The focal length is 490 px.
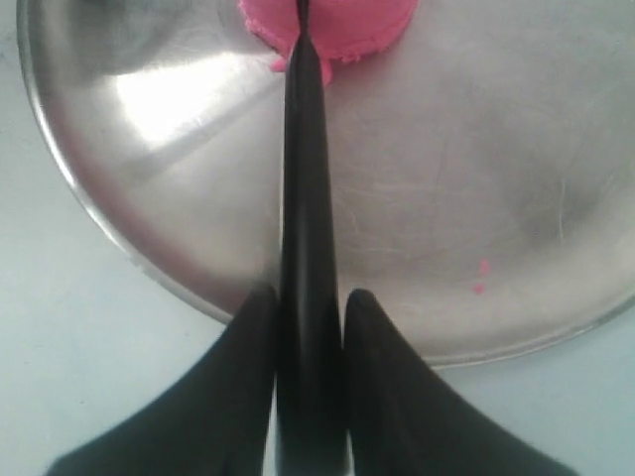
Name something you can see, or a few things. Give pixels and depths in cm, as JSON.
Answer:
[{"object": "black knife", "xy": [306, 189], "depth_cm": 12.3}, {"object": "pink dough", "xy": [342, 22], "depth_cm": 15.7}, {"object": "plate", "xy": [516, 178], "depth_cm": 16.6}]

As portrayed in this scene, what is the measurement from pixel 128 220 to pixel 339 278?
0.240 ft

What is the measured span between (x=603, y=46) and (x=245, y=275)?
0.488 feet

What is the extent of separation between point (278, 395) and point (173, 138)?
0.12 metres

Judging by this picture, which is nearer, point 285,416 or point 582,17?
point 285,416

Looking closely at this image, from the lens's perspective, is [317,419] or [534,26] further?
[534,26]

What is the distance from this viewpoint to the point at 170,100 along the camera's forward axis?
0.579 feet

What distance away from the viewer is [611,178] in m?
0.17

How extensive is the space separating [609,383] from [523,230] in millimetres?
56

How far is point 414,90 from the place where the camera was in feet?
0.57

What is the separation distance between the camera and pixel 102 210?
16.5 centimetres

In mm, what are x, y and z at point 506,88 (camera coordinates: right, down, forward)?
(67, -45, 173)

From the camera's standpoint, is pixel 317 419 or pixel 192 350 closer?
pixel 317 419

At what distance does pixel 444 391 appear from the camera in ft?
0.24

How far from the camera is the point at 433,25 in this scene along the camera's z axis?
178 mm

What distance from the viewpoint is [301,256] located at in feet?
0.38

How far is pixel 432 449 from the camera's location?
2.49 inches

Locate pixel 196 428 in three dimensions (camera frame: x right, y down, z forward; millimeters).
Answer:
(-15, 27, 64)
